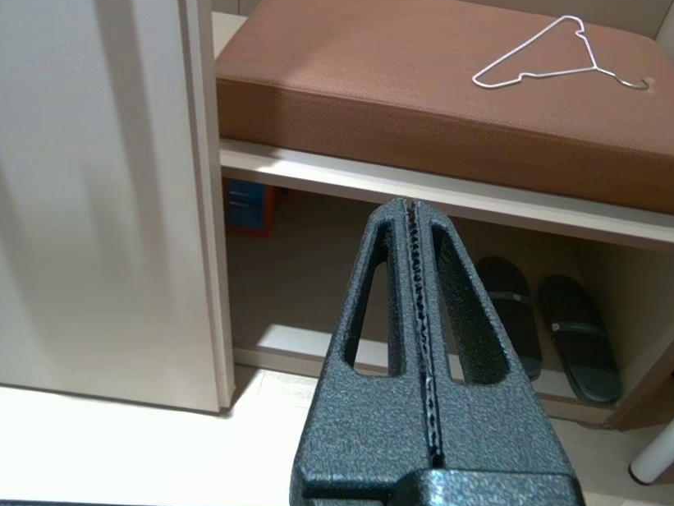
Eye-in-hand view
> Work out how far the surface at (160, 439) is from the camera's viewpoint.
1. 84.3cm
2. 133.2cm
1
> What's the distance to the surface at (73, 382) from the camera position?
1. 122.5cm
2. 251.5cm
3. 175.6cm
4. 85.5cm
4
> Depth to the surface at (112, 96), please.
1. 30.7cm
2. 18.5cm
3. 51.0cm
3
